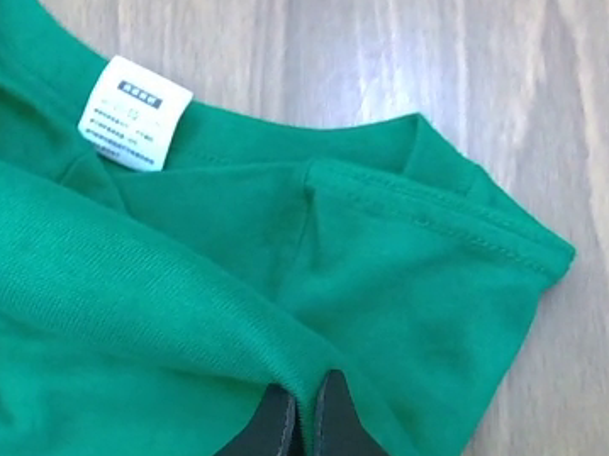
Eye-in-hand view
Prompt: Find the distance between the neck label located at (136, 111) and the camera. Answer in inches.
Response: About 8.0 in from the camera.

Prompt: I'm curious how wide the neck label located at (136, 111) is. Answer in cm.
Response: About 2.9 cm across.

